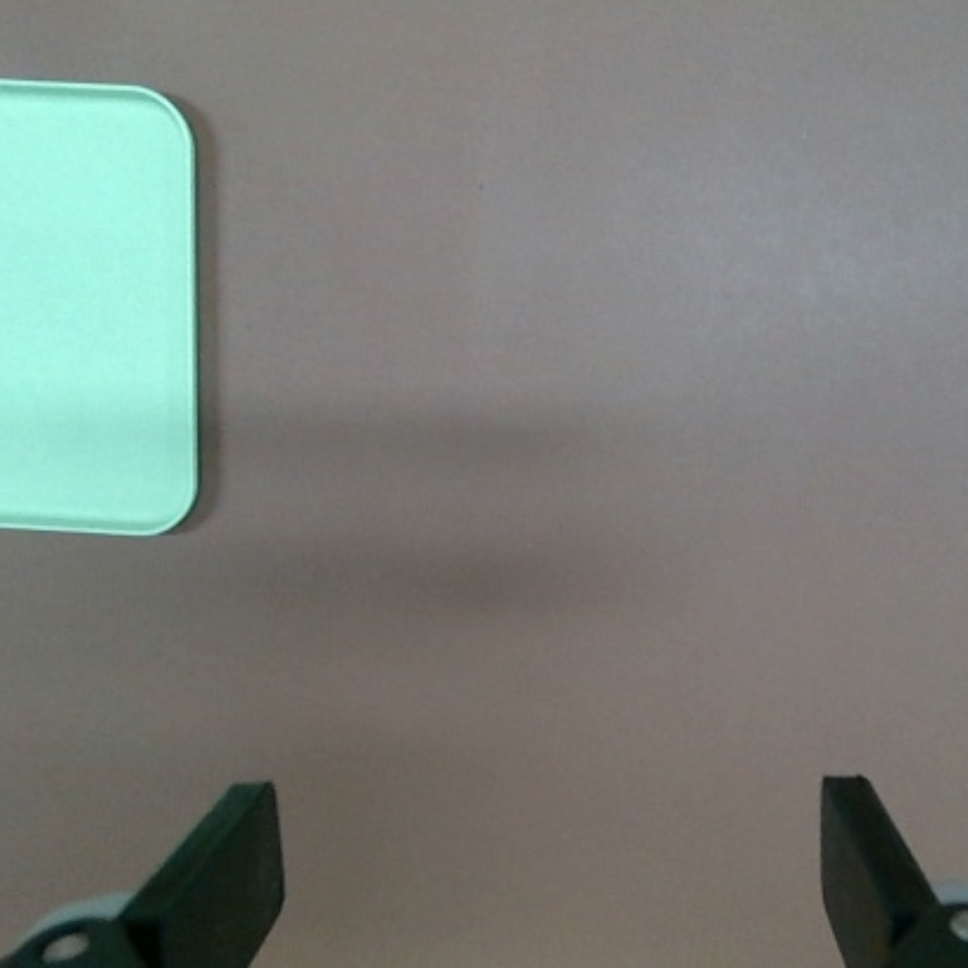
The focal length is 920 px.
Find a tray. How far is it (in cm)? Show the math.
Pixel: (22, 396)
Edge pixels: (21, 82), (21, 526)
Size in pixels = 526 - 82 = 444 px
True size ≈ 26.7 cm
Distance from the camera = focal length · true size / size in pixels = 920 · 26.7 / 444 = 55.3 cm
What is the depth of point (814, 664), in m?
0.572
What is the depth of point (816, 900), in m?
0.595
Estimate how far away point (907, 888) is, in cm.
11.4
